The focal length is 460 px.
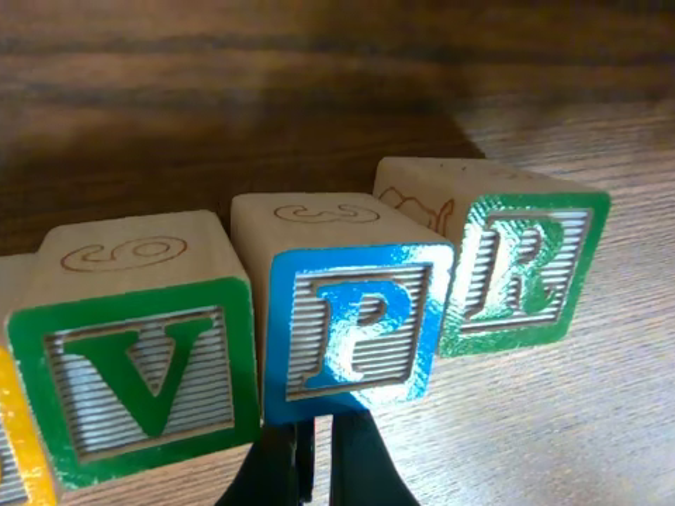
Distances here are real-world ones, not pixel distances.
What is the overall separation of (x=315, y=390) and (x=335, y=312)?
0.014 m

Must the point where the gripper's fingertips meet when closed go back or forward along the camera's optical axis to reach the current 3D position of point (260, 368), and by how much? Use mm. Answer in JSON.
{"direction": "back", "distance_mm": 25}

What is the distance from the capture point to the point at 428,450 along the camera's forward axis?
13.7cm

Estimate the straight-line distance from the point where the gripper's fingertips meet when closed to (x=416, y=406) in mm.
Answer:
46

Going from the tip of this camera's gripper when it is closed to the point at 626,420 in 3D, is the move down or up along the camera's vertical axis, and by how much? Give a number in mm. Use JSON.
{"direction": "down", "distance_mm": 27}

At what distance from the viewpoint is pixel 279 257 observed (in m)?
0.062

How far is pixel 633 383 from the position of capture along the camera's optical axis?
0.164 meters

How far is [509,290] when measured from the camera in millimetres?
83

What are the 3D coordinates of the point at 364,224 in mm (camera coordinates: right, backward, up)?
(4, -76, 5)

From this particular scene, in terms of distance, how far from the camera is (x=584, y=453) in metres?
0.170

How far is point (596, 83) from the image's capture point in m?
0.111

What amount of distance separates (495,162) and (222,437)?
8.3cm

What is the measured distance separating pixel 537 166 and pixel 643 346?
8.7 cm

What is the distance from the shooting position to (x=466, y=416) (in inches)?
5.43

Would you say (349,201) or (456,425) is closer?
(349,201)

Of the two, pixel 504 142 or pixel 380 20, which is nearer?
pixel 380 20

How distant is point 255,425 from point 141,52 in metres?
0.063

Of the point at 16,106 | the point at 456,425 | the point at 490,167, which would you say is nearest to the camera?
the point at 16,106

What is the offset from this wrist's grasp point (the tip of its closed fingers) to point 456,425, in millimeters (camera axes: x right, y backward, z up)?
(43, -43, -17)

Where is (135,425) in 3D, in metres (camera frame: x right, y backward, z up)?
(-0.028, -0.060, -0.024)

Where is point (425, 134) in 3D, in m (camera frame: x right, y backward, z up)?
(0.019, -0.099, 0.025)

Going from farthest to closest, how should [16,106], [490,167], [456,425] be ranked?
[456,425], [490,167], [16,106]

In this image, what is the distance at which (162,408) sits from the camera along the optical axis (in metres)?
0.061

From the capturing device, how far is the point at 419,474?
140 mm

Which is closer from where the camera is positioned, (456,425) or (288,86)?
(288,86)

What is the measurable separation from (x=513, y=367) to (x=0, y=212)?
0.133 metres

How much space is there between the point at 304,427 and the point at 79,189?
57 mm
